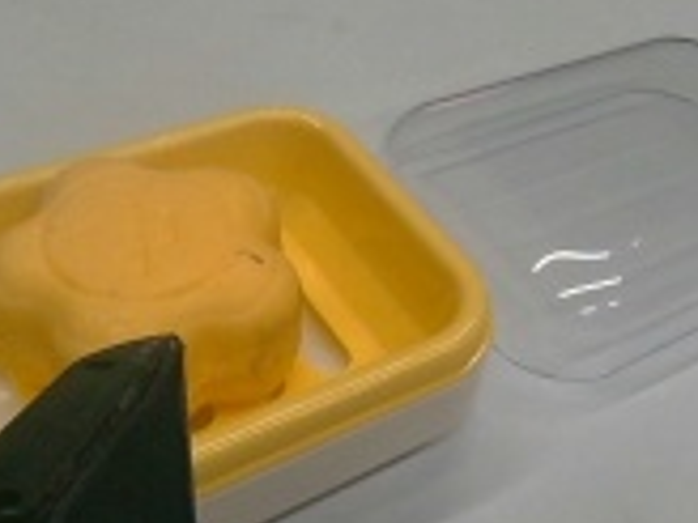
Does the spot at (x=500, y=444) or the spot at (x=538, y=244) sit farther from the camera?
spot at (x=538, y=244)
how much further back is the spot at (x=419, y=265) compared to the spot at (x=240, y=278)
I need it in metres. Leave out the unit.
0.027
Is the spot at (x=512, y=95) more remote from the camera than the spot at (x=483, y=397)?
yes
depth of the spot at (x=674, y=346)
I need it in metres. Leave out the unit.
0.237
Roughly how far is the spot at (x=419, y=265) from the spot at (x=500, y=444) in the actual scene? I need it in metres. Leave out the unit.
0.046
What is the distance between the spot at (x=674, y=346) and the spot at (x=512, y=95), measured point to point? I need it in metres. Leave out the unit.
0.114
